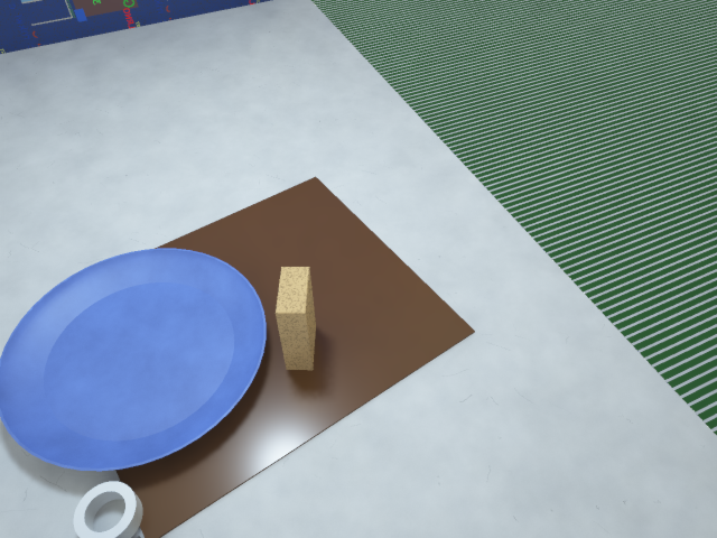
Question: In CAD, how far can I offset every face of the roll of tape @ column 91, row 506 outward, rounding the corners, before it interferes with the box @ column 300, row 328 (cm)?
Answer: 17

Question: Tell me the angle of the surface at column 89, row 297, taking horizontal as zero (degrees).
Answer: 23

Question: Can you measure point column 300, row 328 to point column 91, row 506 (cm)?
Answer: 22

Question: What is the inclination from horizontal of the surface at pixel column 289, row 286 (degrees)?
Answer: 0

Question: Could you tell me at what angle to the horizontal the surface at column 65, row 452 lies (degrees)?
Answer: 29

